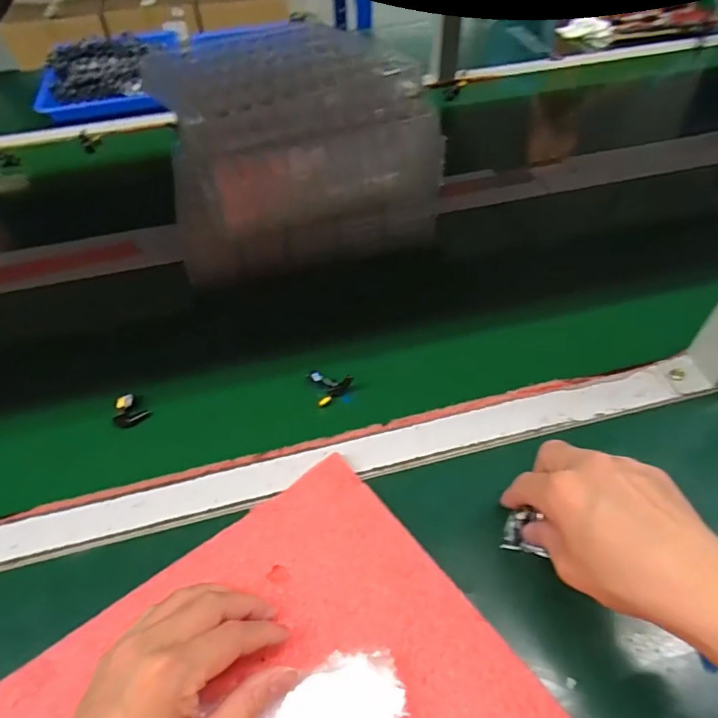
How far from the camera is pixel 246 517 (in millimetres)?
408

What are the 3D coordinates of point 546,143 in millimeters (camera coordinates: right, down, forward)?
(501, -577, 1387)

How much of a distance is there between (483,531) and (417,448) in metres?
0.089

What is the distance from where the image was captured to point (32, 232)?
45.09 inches

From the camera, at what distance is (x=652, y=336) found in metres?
0.508

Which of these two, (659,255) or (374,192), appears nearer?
(374,192)

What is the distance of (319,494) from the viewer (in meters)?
0.413

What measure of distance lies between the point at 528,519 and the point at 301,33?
0.617 meters

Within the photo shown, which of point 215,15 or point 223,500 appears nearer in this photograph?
point 223,500

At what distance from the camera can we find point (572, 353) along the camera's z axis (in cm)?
53.1

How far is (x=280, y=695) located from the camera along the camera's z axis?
0.305 meters

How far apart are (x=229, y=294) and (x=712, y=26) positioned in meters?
1.089

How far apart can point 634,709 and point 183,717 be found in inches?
11.50

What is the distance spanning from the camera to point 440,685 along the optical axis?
1.085 ft

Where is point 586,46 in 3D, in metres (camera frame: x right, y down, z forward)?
(0.461, -0.632, 1.048)

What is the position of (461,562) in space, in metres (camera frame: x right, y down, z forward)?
(0.086, 0.171, 0.436)

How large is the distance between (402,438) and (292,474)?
3.95 inches

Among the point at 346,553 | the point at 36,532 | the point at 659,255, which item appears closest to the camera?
the point at 346,553

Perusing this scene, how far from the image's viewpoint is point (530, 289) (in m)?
1.027

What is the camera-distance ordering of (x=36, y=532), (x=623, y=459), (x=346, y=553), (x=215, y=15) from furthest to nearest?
(x=215, y=15), (x=36, y=532), (x=346, y=553), (x=623, y=459)

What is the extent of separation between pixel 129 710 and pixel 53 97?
100.1cm

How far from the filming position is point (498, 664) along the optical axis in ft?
1.102

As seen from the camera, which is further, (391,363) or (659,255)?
(659,255)
